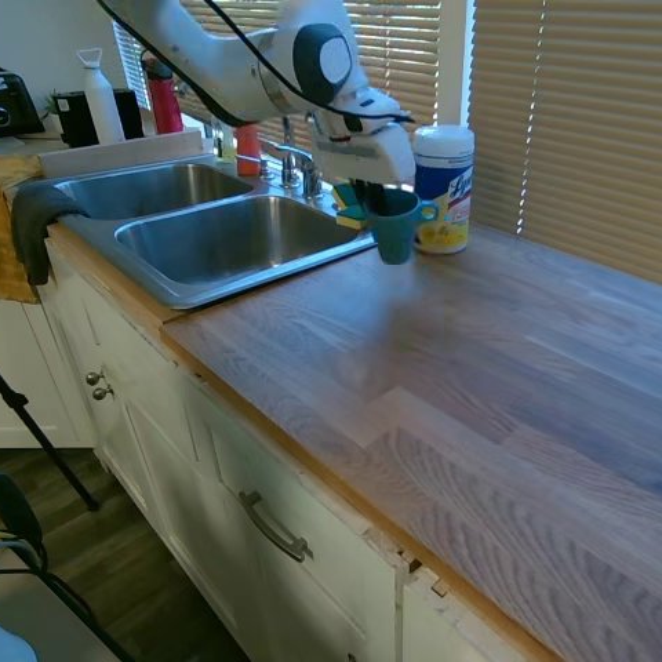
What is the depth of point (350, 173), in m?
0.799
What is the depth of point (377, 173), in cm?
75.2
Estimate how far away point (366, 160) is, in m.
0.754
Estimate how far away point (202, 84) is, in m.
0.625
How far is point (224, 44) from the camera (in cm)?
62.9
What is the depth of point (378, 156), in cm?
72.8
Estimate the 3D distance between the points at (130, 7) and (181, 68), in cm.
11.3
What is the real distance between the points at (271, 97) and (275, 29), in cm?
7.0
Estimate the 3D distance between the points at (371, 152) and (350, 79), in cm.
9.3
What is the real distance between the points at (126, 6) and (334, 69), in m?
0.219
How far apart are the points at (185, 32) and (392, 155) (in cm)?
26.8
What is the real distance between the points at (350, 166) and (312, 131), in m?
0.084
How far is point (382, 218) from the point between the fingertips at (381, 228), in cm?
2.4
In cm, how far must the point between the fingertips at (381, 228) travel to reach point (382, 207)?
4.1
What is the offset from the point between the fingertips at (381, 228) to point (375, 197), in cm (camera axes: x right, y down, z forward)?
-0.6, -3.5, -5.2
